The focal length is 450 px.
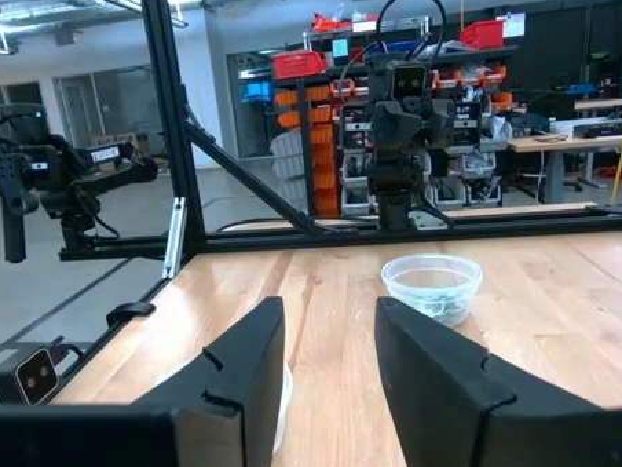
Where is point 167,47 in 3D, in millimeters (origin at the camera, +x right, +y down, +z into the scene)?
(-237, -306, 719)

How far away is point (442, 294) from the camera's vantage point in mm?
456

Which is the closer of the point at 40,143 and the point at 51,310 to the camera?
the point at 40,143

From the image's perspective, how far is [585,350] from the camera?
42.5 centimetres

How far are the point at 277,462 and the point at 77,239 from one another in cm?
67.7

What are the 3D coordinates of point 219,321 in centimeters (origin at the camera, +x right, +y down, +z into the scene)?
(-11.4, 10.9, 54.2)

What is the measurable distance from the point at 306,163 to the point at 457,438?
2635 millimetres

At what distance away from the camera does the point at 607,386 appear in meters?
0.375

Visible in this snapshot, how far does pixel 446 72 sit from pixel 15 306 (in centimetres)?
287.9

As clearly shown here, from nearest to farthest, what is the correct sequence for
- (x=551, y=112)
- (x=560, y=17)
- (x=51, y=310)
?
(x=51, y=310) < (x=551, y=112) < (x=560, y=17)

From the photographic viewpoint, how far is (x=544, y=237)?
0.728m

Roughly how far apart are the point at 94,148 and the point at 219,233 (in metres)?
0.282

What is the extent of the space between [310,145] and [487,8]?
262.5cm

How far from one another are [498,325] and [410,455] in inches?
17.23

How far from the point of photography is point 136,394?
1.345 feet

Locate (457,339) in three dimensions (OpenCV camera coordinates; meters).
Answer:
(0.026, 0.019, 0.082)

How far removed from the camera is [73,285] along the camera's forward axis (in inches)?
117.48

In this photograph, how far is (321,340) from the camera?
0.479 metres

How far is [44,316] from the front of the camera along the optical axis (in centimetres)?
247.7

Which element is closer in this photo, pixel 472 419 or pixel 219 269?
pixel 472 419

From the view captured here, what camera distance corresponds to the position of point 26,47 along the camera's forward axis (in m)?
4.880

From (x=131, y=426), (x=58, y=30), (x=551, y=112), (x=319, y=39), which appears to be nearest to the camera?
(x=131, y=426)

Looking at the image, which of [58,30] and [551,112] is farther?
[58,30]
